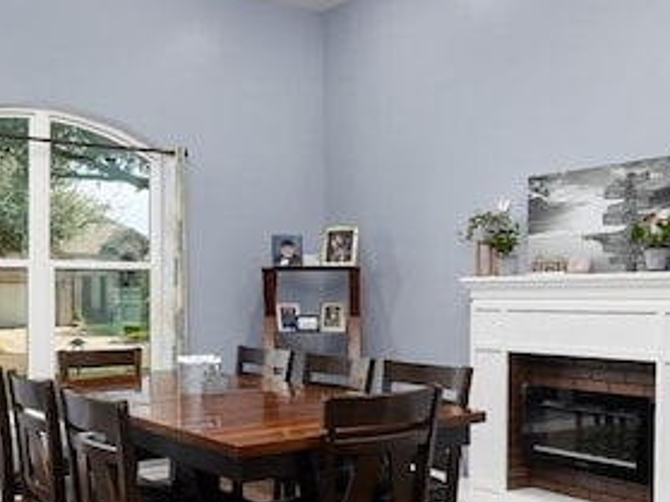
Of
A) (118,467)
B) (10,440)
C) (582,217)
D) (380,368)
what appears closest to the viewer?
(118,467)

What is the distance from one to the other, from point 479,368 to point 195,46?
2.81m

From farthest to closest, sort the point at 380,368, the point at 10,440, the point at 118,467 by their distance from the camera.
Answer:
the point at 380,368, the point at 10,440, the point at 118,467

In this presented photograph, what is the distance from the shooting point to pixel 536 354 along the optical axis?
4.40 m

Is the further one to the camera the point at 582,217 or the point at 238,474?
the point at 582,217

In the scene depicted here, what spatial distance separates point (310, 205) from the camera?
603 cm

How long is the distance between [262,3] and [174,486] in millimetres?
3808

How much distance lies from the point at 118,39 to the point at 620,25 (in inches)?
114

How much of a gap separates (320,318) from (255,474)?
3.49 m

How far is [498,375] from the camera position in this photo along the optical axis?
4501 mm

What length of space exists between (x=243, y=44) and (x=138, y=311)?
2.00 metres

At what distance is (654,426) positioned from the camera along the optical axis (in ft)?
12.8

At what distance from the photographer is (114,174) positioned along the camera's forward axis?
17.0ft

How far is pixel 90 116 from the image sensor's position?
495 cm

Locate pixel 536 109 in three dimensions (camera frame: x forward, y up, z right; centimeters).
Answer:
(471, 78, 110)

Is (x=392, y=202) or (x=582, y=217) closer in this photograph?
(x=582, y=217)

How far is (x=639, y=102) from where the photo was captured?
4.24m

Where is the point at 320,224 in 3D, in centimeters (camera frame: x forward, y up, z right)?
(607, 19, -13)

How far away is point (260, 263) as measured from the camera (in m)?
5.70

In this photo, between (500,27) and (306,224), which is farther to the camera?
(306,224)

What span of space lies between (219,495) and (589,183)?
2.54 m

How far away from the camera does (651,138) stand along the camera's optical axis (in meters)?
4.17

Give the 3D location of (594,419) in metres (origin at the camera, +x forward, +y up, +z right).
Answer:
(4.29, -0.87, 1.31)
